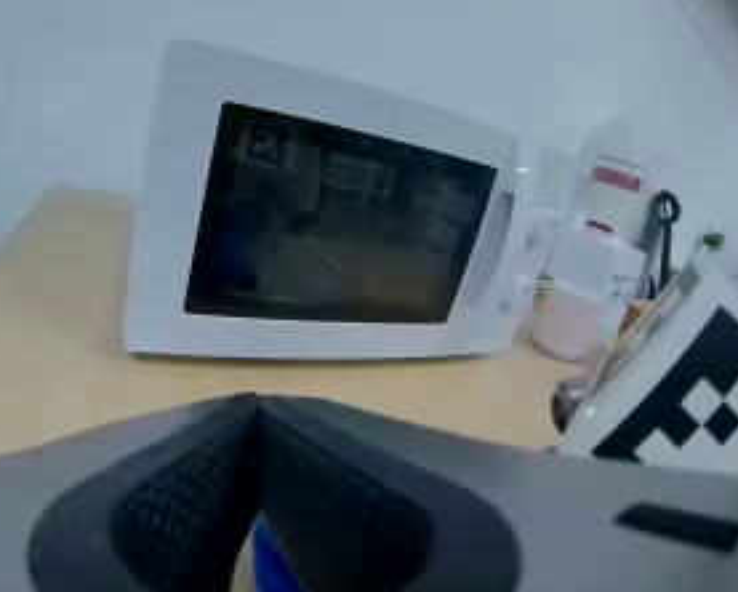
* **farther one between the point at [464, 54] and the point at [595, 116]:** the point at [595, 116]
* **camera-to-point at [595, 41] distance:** 140.3 cm
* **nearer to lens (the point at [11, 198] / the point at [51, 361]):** the point at [51, 361]
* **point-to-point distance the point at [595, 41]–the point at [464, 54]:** 75.6 cm
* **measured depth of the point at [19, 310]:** 28.5 cm
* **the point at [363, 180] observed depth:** 31.7 cm
